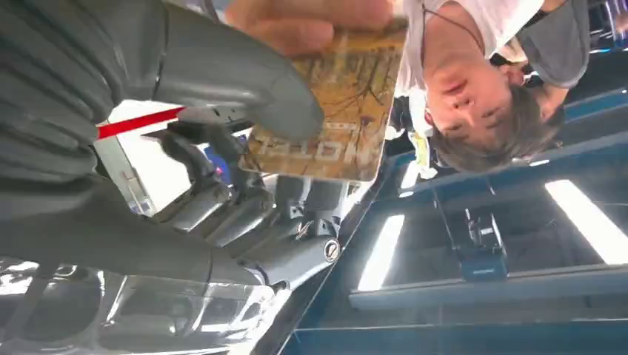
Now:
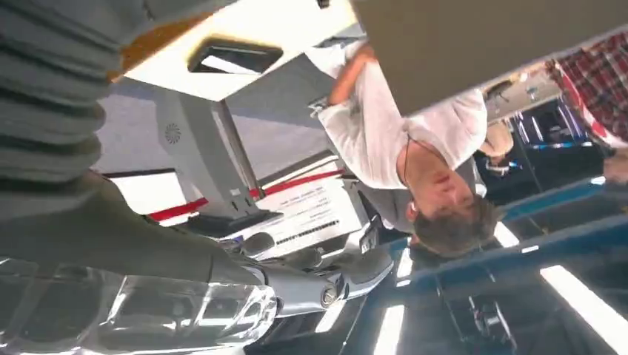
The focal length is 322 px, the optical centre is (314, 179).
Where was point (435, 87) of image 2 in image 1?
out of view
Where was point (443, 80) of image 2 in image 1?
out of view
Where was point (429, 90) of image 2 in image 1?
out of view
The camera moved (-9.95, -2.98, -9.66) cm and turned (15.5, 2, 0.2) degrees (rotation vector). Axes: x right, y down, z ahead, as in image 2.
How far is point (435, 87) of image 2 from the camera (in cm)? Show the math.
In image 1: out of view, so can't triangulate
Depth ≈ 28.2 cm
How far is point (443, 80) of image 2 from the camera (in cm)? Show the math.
In image 1: out of view, so can't triangulate
Depth ≈ 28.1 cm
